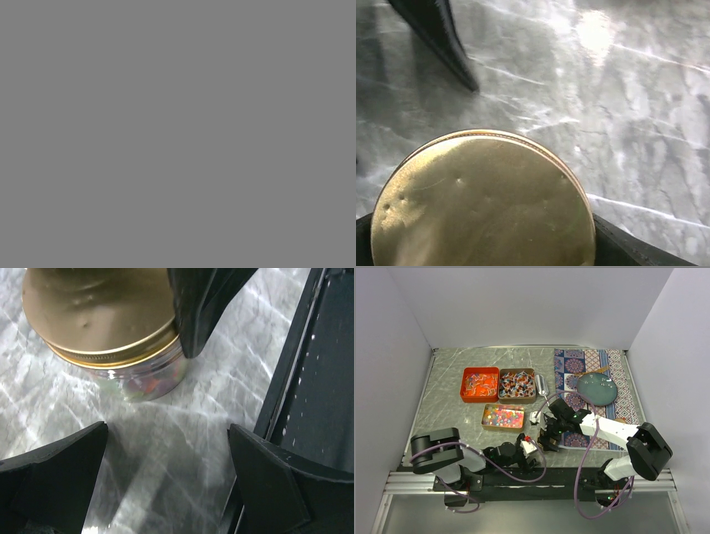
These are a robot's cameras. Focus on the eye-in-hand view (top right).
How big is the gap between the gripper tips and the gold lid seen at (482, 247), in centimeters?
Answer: Distance from the claw tips to the gold lid seen at (482, 247) is estimated at 3.7 cm.
